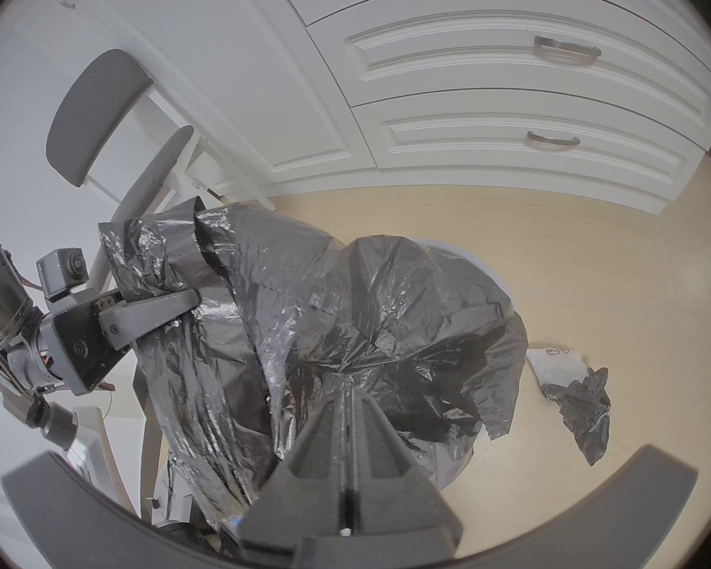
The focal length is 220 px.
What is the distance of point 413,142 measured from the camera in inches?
16.55

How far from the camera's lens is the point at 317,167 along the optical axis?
581mm

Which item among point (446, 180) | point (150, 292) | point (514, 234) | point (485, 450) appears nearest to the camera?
point (150, 292)

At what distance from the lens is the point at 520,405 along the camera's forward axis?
309 millimetres

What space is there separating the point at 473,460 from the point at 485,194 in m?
0.577

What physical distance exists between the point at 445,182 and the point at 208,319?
588 mm

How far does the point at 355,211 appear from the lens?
0.613m

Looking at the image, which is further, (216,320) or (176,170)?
(176,170)

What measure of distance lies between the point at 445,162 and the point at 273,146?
18.14 inches

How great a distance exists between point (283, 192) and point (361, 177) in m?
0.344

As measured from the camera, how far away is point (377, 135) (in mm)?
427

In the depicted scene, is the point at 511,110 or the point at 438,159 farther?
the point at 438,159

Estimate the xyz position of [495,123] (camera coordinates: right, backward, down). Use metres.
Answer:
(0.267, -0.308, -0.299)

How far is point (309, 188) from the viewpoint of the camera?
703 mm

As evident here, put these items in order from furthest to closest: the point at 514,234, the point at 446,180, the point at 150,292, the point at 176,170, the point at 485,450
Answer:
1. the point at 446,180
2. the point at 514,234
3. the point at 485,450
4. the point at 176,170
5. the point at 150,292

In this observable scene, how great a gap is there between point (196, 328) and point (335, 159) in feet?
1.814

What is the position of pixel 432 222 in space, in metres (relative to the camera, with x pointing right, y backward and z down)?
(0.189, -0.507, -0.150)

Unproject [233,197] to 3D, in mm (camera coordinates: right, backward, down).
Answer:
(-564, -874, -403)

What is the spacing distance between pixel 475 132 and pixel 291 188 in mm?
604

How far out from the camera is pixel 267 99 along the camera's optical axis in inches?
14.67

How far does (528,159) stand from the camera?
34.6 cm

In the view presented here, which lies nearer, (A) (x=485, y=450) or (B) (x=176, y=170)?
(B) (x=176, y=170)

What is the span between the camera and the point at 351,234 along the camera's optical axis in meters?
0.594
